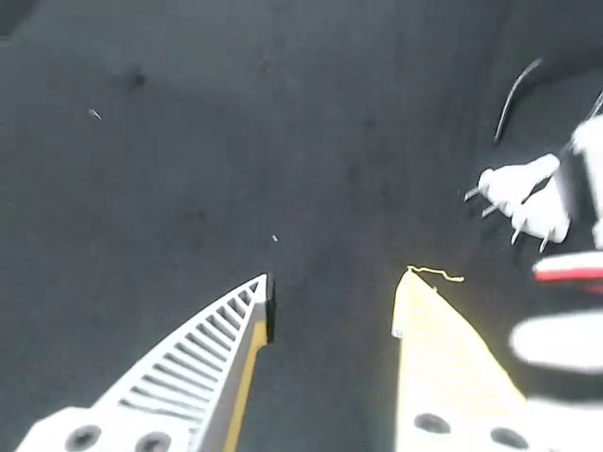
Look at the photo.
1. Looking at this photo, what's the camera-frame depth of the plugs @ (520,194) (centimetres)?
About 22.3 centimetres from the camera.
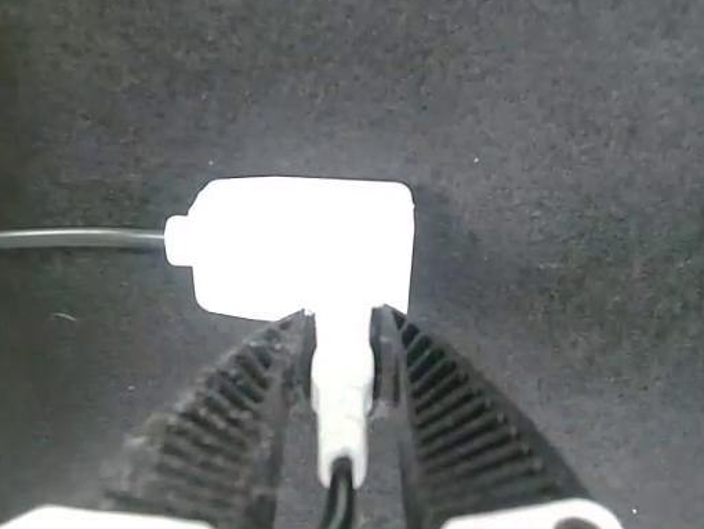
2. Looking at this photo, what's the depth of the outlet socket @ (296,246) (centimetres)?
About 13.9 centimetres from the camera.
